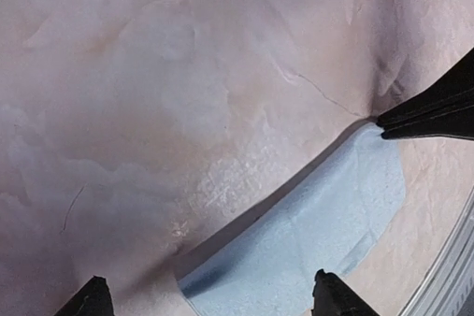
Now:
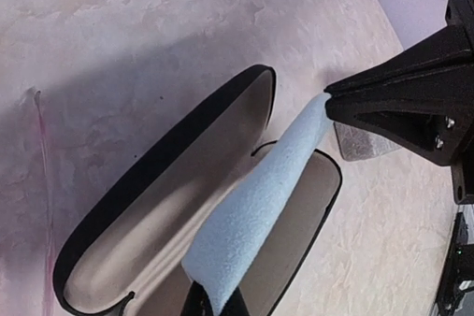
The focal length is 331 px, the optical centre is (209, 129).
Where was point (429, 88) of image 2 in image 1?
moved
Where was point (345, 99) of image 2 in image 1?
moved
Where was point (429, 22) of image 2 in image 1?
out of view
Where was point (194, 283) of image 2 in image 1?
on the gripper
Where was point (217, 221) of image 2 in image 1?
moved
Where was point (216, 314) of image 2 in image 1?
on the gripper
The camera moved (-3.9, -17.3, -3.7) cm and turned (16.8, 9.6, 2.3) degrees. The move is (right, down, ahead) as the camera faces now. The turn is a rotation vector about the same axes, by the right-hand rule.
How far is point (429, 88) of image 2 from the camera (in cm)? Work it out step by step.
Same point in image 1: it moved, so can't triangulate
Estimated depth ≈ 12.2 cm
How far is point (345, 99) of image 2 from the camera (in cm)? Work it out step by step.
Same point in image 1: it moved, so can't triangulate
Estimated depth ≈ 15.1 cm
